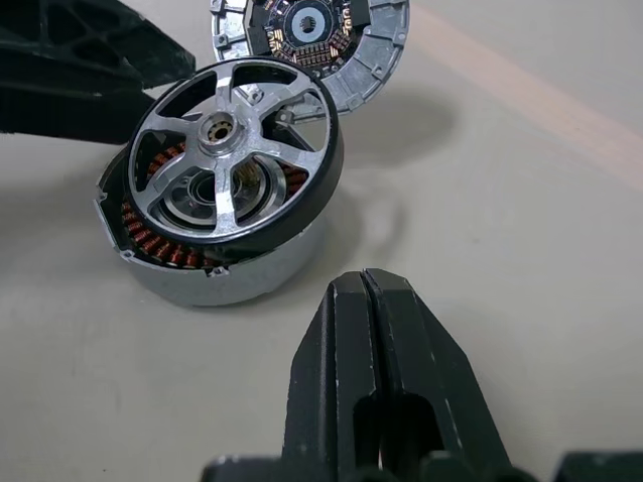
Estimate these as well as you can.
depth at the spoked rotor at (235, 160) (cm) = 13.7
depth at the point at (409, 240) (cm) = 18.3
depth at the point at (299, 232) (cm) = 14.0
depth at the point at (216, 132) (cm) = 13.9
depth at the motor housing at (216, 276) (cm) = 14.1
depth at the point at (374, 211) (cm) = 19.3
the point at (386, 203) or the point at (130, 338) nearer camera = point at (130, 338)
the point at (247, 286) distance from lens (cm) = 15.0
